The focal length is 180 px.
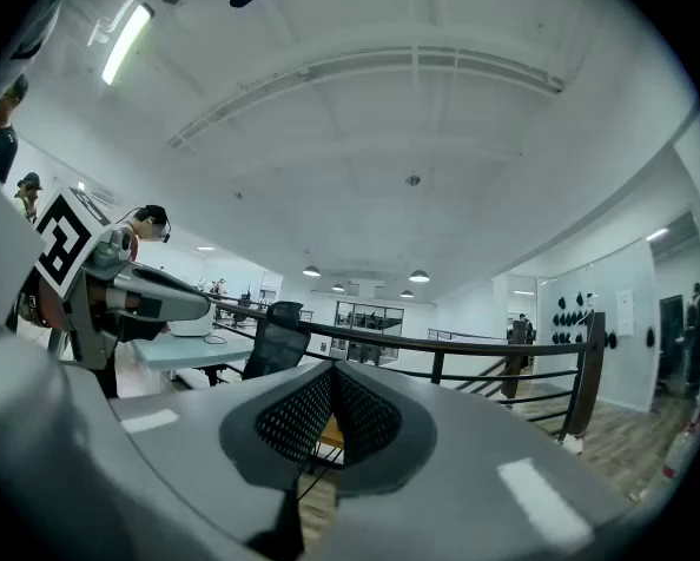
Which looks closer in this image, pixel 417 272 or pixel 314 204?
pixel 314 204

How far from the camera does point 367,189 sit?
292.4 cm

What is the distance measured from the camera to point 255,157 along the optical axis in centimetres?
232.8

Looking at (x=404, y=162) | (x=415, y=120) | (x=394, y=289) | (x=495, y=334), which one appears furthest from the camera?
(x=394, y=289)

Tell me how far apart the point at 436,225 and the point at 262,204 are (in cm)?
374.8

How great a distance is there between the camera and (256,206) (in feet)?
11.12

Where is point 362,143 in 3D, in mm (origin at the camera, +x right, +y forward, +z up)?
(200, 2142, 1935)

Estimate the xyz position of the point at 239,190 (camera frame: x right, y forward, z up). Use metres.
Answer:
(-2.178, 2.941, 1.799)

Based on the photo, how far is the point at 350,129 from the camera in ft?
6.41

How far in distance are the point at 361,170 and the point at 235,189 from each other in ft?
8.07

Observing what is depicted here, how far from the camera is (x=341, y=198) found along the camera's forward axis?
3.21 metres

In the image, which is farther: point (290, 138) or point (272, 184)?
point (272, 184)

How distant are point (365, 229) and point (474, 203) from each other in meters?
2.28

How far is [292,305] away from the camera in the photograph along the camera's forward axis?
103.4cm

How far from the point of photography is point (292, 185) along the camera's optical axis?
9.680 ft

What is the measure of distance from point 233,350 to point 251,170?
3045mm

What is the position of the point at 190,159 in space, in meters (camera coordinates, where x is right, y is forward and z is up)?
(-2.836, 2.094, 2.171)

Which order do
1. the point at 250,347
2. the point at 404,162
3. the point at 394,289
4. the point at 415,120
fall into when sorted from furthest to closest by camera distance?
1. the point at 394,289
2. the point at 404,162
3. the point at 415,120
4. the point at 250,347

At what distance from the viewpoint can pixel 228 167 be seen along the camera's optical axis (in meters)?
2.43

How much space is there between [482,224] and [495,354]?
2.79m

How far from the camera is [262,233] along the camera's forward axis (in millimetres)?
4205

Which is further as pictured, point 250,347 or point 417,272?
point 417,272

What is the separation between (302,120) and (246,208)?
2.31 m
